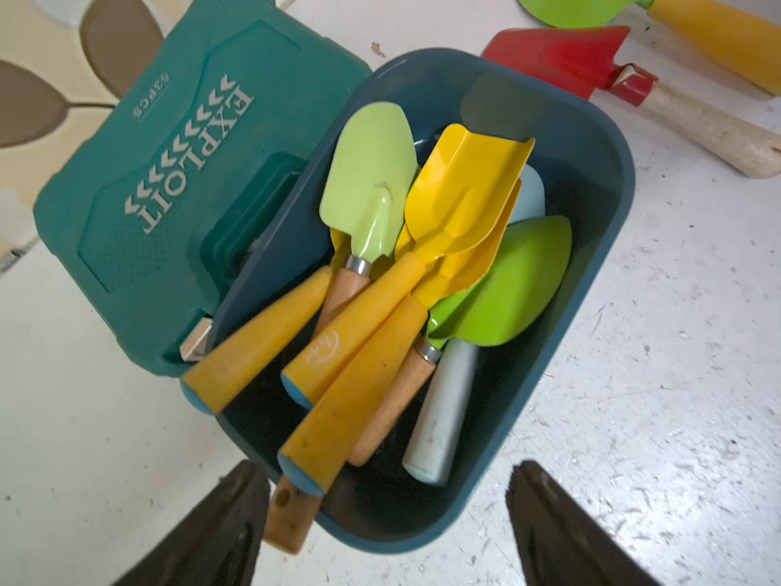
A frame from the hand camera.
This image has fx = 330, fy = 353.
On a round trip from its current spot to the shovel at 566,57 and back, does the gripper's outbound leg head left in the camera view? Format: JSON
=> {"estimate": "no"}
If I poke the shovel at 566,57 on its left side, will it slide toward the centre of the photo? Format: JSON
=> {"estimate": "no"}
